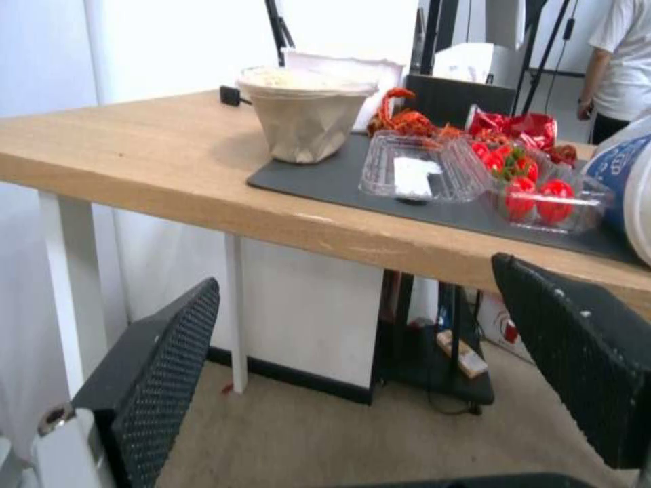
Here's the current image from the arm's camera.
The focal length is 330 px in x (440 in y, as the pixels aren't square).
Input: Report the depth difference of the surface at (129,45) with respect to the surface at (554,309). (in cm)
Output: 82.0
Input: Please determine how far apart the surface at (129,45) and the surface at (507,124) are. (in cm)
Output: 96.0
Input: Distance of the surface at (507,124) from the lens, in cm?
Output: 54.4
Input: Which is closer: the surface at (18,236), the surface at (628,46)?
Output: surface at (18,236)
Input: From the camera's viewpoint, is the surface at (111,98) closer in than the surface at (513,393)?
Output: Yes
